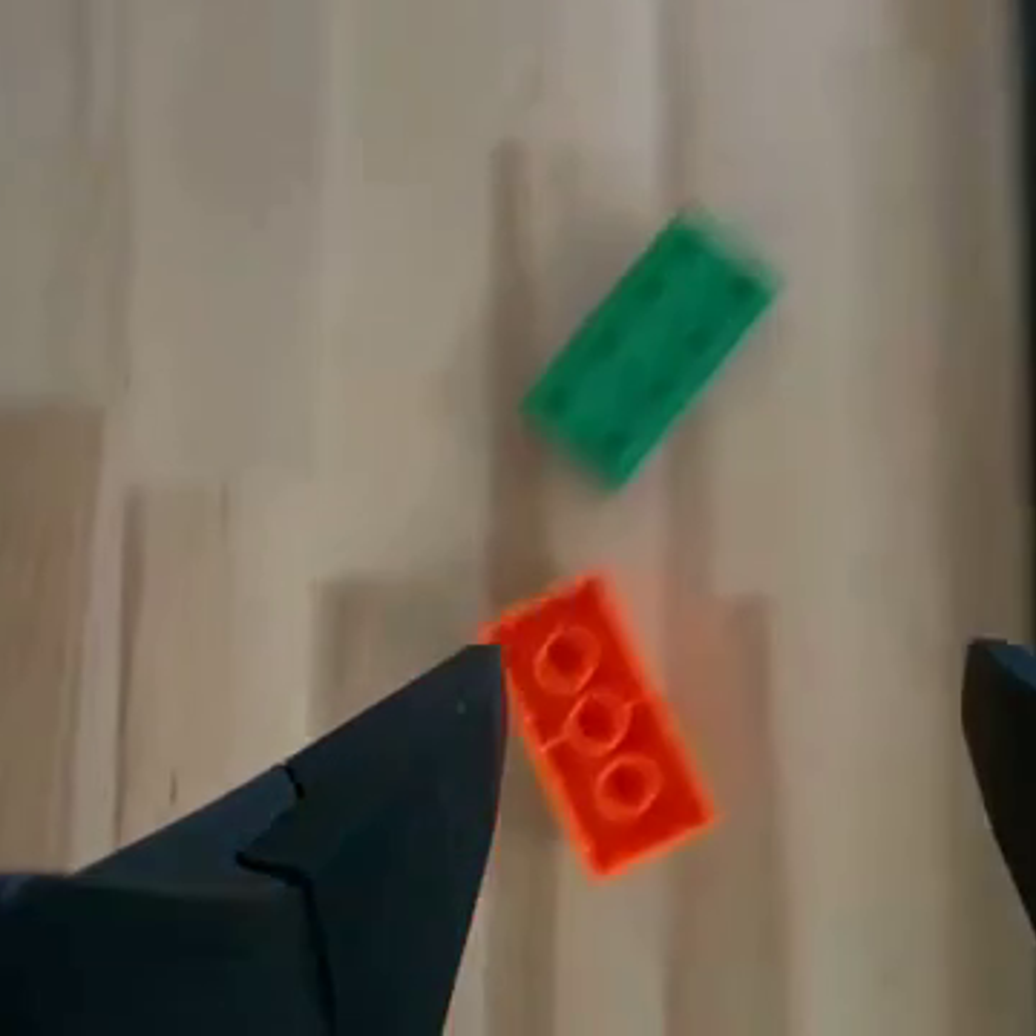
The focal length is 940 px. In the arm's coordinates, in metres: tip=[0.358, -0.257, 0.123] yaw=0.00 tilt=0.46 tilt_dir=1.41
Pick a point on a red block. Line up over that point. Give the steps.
Red block: at (602, 729)
Spot straight below the gripper: (657, 645)
Error right in the image ~ -0.014 m
Error up in the image ~ -0.018 m
Image right, in the arm's axes = (cos(yaw), sin(yaw)) = (cos(0.00), sin(0.00)) = (1.000, 0.000)
Image up, in the arm's axes = (-sin(yaw), cos(yaw)) = (0.000, 1.000)
Move = error right * image right + error up * image up = -0.014 * (1.000, 0.000) + (-0.018) * (0.000, 1.000) = (-0.014, -0.018) m
Target = tip + move = (0.358, -0.257) + (-0.014, -0.018) = (0.344, -0.275) m
Length of the move = sqrt((-0.014)**2 + (-0.018)**2) = 0.023 m
Lined up to begin with (within 0.02 m)? 0.023 >= 0.02, so no
